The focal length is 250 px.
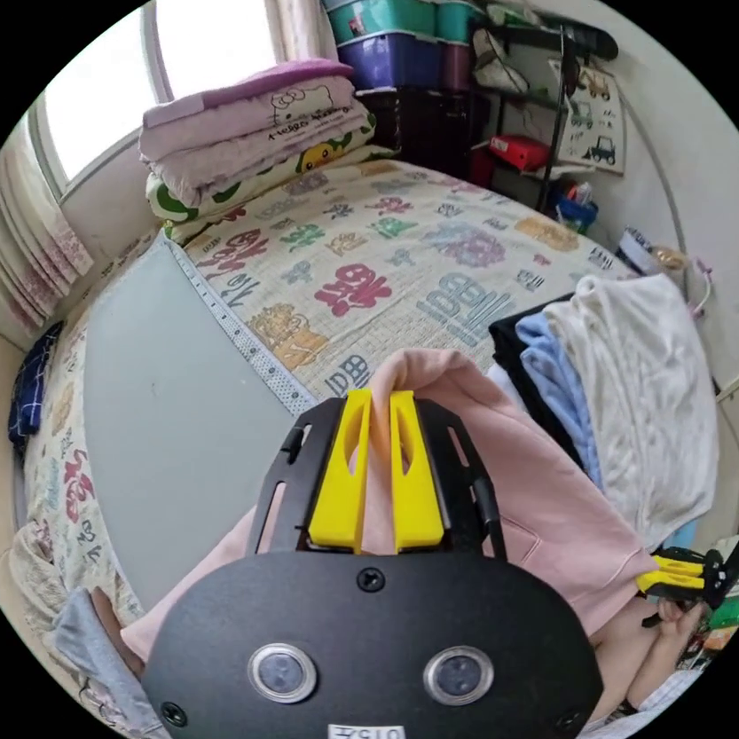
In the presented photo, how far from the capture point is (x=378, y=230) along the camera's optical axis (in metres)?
0.692

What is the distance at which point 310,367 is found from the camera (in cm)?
48.0

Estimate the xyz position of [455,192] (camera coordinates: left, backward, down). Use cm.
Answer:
(-33.5, -82.5, -71.0)

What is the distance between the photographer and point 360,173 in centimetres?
94.7

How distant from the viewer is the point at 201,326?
1.788ft

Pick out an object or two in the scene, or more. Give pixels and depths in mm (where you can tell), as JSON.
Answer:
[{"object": "patterned bed mat", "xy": [375, 252], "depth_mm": 638}, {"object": "pink hoodie", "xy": [517, 483]}]

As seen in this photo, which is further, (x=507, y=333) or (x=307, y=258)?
(x=307, y=258)

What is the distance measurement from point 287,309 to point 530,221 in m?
0.894

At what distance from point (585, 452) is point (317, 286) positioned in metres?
0.639

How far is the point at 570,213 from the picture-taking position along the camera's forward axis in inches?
44.45

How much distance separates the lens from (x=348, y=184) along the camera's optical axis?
89.0cm

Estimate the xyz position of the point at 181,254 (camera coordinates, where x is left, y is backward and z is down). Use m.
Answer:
(0.744, -0.769, -0.466)

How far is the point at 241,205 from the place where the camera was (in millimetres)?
868

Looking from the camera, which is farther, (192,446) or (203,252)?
(203,252)

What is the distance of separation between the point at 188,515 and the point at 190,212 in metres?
1.060

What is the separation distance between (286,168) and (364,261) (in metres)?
0.729

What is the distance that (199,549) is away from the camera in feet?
0.951

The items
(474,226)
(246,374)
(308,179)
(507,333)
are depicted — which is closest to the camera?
(507,333)
